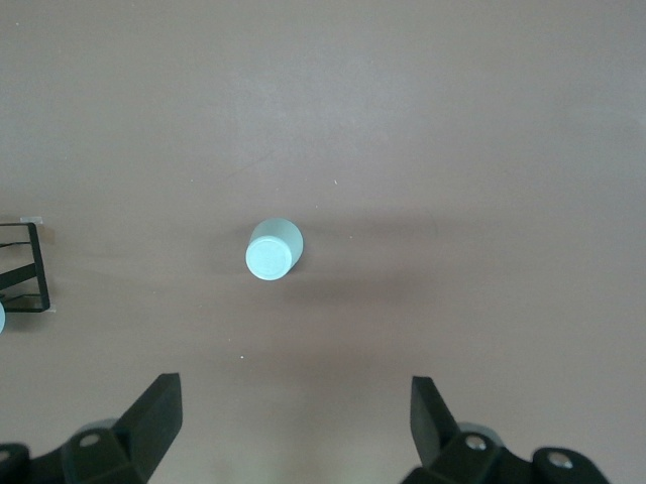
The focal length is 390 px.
fingertip centering move for the light blue cup at (x=275, y=249) (cm; count left and down as positive): (+5, -2)
the light blue cup at (x=275, y=249) offset from the gripper tips along pointing direction (cm): 31
